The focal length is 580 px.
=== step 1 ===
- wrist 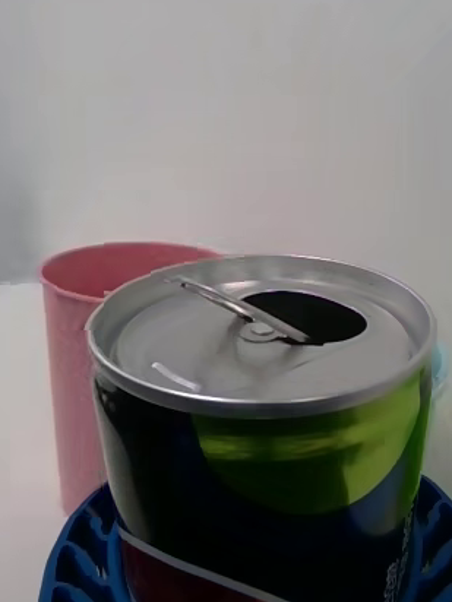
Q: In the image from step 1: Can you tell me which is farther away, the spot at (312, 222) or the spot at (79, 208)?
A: the spot at (79, 208)
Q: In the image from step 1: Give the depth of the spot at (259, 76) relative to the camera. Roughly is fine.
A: 585 millimeters
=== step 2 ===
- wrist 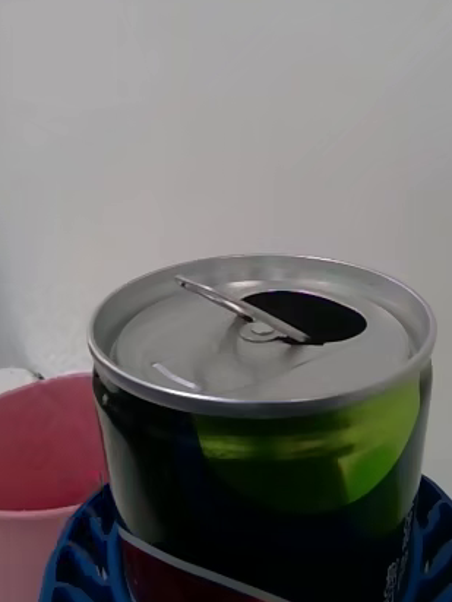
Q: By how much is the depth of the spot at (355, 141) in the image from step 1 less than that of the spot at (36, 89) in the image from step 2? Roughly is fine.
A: 171 millimeters
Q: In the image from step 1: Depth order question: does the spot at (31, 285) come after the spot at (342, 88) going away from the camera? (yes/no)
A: yes
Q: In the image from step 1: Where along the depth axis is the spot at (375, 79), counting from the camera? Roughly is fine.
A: 485 millimeters
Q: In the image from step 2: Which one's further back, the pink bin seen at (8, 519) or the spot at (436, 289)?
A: the spot at (436, 289)
